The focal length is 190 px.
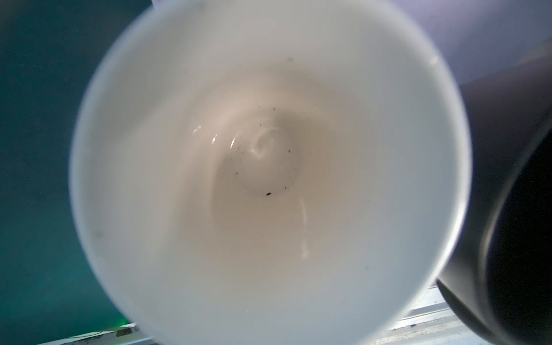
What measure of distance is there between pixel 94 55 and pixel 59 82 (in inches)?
1.13

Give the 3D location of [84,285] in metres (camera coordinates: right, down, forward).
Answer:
(-0.158, 0.077, 0.162)

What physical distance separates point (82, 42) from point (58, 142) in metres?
0.063

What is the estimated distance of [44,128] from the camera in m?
0.129

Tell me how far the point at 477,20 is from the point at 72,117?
0.267m

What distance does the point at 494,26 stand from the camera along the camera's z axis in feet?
0.405

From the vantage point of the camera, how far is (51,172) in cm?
13.7

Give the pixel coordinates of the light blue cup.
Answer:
(269, 179)

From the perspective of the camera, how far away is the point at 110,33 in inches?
4.57

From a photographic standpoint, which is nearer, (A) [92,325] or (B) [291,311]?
(B) [291,311]

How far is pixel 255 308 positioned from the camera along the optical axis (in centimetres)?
6.7

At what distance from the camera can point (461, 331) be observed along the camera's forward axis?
19.6 cm

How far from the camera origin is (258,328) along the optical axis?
0.208 feet

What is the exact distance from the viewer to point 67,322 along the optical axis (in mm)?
172

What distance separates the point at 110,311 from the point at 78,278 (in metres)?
0.038

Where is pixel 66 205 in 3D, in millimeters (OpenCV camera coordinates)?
(-153, 12, 143)

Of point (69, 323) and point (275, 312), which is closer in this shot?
point (275, 312)

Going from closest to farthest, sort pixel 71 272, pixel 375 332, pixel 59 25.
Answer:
pixel 375 332 → pixel 59 25 → pixel 71 272
